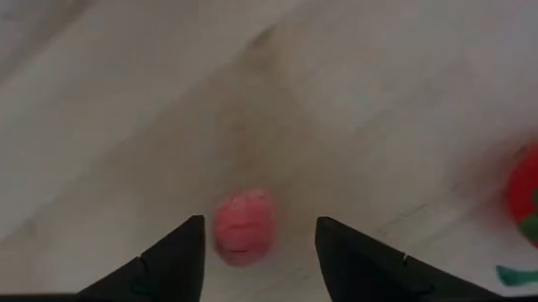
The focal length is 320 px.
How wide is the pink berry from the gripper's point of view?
0.9 in
